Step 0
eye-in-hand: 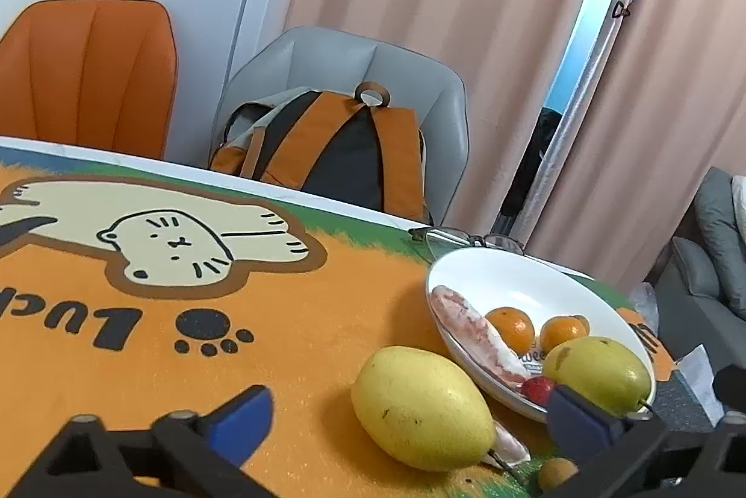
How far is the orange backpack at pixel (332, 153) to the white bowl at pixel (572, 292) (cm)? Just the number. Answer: 44.7
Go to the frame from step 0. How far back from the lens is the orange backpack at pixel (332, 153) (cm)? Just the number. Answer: 68.7
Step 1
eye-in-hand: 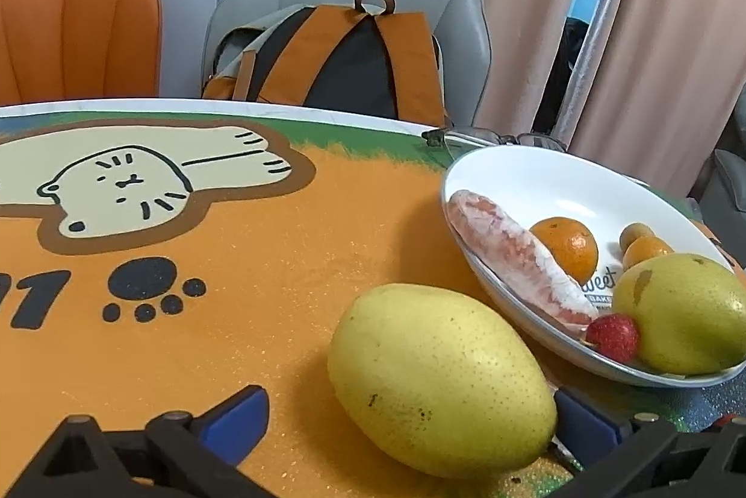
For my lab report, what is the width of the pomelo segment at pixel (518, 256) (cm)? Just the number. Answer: 2.3
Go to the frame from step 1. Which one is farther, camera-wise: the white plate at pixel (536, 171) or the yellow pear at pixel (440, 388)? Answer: white plate
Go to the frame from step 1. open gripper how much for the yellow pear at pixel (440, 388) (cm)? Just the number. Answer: 7.7
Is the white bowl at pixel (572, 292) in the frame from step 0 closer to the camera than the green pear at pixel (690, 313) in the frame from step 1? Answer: No
